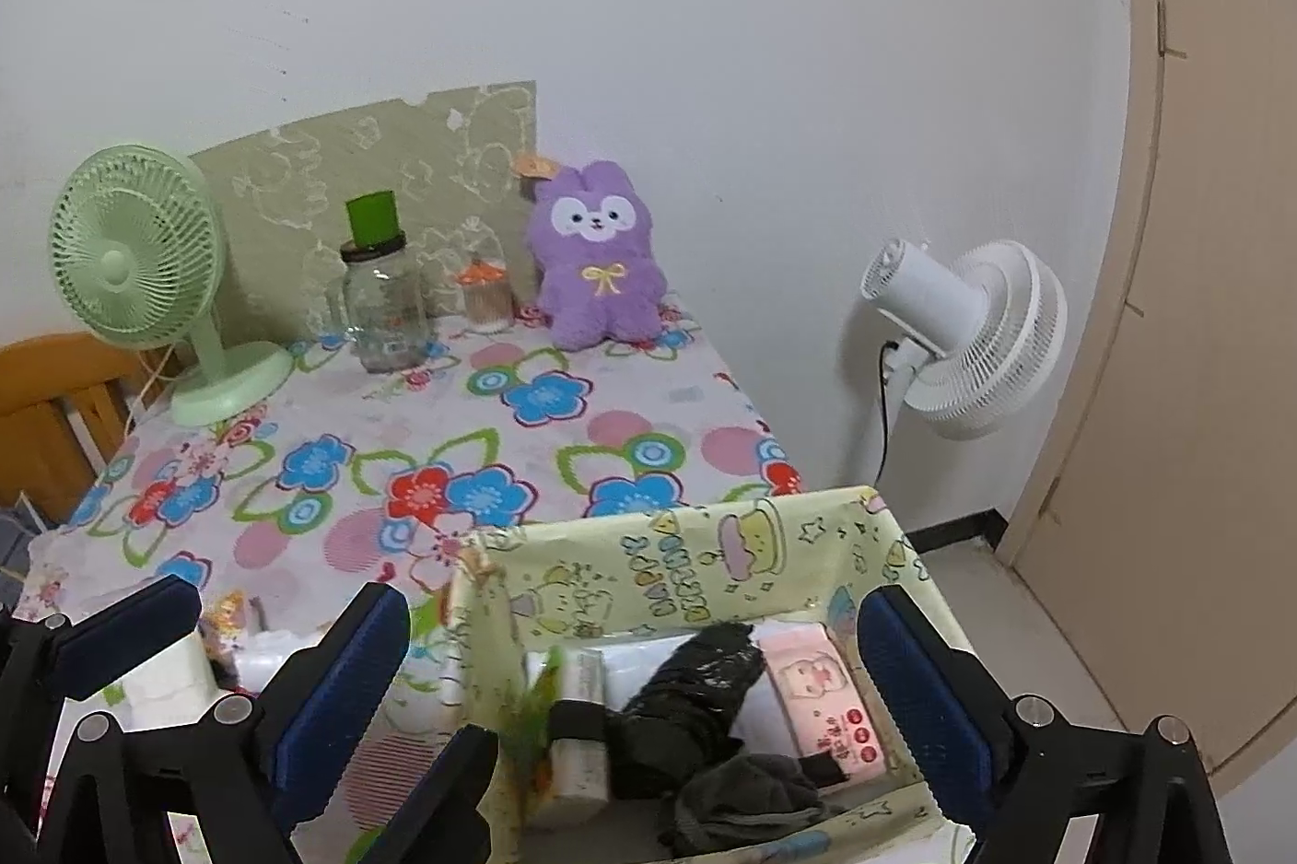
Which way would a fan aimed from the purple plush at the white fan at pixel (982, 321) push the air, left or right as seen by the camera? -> right
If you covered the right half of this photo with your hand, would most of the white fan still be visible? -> no
